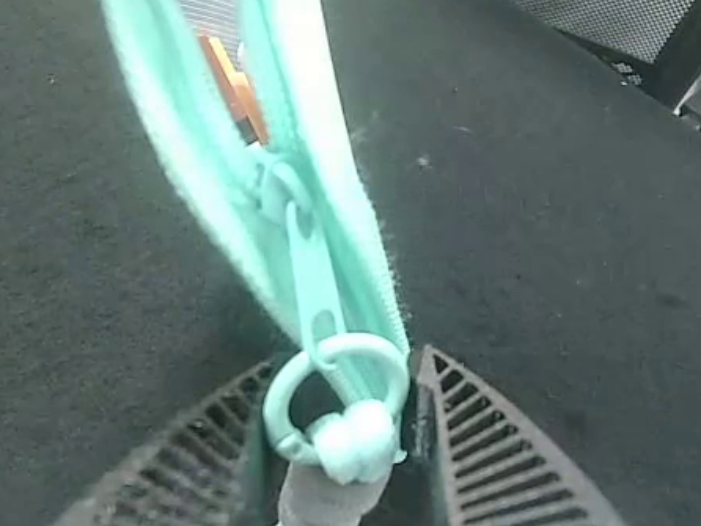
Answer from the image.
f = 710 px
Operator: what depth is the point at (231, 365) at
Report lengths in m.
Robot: About 0.269m from the camera.
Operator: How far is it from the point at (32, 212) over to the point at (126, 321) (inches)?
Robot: It's about 2.6in.
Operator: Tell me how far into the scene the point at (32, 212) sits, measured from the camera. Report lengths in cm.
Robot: Approximately 29.5cm.
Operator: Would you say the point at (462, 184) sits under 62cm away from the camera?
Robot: yep
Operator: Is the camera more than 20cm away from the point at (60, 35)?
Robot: yep
